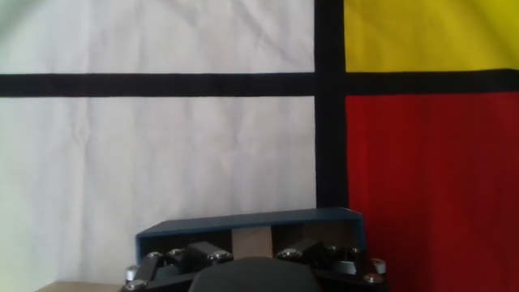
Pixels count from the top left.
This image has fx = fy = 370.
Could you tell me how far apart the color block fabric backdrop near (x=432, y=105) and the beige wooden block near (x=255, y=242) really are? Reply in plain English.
It's about 0.191 m.
